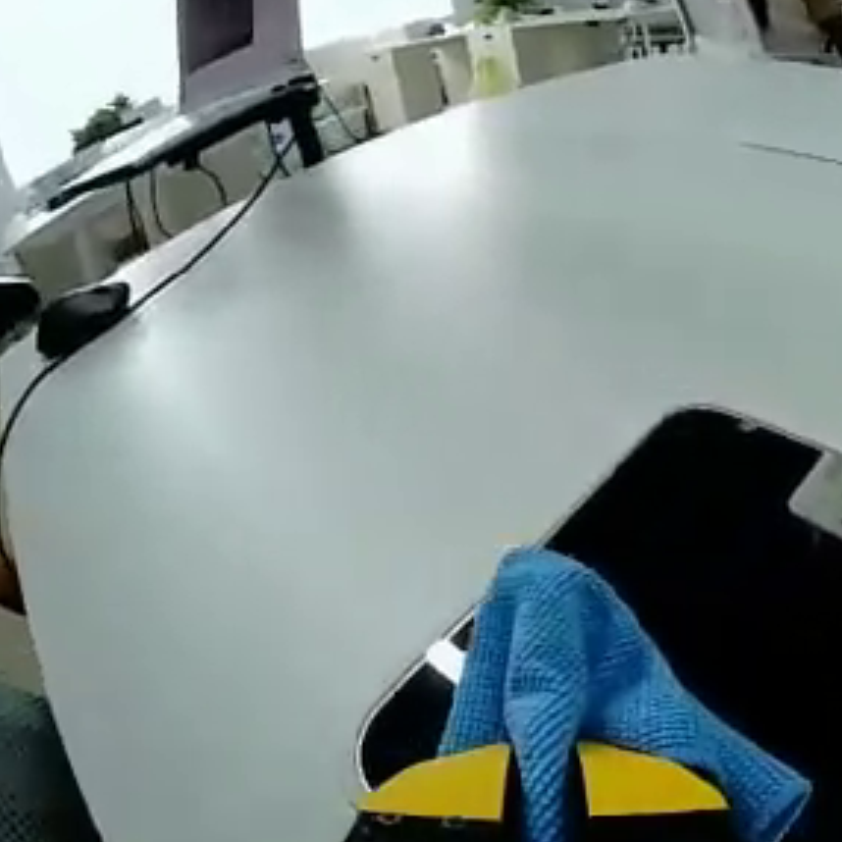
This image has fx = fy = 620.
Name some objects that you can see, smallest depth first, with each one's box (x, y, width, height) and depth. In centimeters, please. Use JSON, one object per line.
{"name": "black computer mouse", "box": [35, 283, 95, 76], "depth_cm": 39.4}
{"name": "green potted plant", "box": [71, 94, 64, 59], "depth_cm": 193.9}

